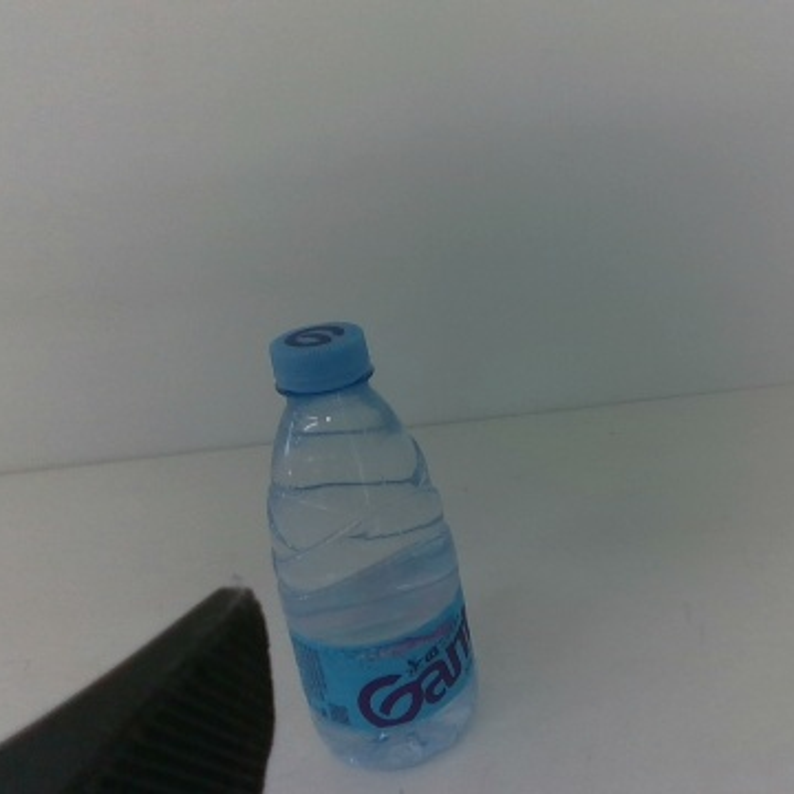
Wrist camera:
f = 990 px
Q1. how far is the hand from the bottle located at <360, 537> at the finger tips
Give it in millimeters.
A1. about 231 mm

